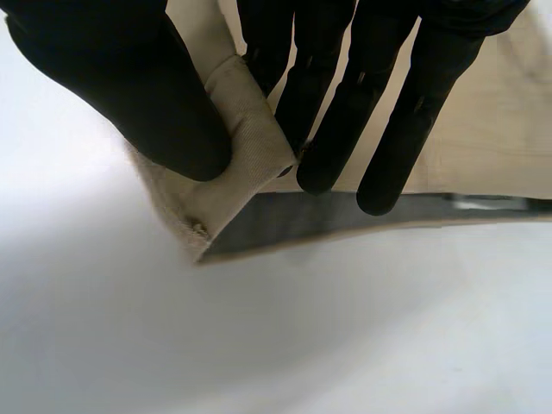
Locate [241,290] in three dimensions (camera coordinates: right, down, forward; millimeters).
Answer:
(-21, 57, 226)

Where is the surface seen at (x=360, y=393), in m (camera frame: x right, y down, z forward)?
(0.060, 0.130, 0.231)

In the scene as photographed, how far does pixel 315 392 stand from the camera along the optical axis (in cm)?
22.5

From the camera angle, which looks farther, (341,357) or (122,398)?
(341,357)

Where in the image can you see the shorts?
[345, 216]

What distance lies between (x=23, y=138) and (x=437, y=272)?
0.301 metres

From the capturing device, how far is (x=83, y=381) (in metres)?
0.200

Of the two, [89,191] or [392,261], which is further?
[392,261]

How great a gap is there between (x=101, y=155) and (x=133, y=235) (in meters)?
0.057

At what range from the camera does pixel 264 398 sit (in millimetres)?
218

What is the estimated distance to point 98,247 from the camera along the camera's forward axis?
8.38 inches

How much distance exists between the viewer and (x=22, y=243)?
20.5 cm

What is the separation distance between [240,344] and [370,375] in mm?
94

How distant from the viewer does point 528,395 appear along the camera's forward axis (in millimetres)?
255

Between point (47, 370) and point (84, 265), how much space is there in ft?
0.207

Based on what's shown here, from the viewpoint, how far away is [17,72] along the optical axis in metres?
0.217

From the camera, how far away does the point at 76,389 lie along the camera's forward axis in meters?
0.199
